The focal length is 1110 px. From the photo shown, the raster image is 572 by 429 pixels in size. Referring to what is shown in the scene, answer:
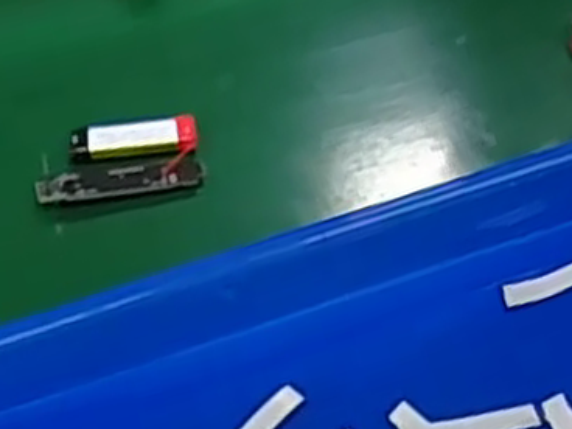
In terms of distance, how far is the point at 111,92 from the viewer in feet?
2.54

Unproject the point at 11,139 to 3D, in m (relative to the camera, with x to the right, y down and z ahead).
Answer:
(-0.197, -0.054, 0.782)

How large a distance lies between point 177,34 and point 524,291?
1.370 ft

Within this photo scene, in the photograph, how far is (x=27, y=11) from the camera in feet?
2.48

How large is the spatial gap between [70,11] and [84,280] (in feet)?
0.65

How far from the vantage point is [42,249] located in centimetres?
80.2

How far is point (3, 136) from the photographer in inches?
30.77

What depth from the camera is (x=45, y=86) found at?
2.533 feet

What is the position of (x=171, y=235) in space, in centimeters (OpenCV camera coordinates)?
(-8.3, 1.5, 80.3)

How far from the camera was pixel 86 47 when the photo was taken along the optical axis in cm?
76.4

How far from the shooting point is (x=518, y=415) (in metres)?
0.38

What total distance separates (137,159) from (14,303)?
1.191ft

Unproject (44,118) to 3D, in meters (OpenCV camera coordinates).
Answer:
(-0.172, -0.068, 0.779)

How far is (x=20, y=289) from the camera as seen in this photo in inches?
31.54

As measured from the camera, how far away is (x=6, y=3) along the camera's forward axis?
0.75 meters
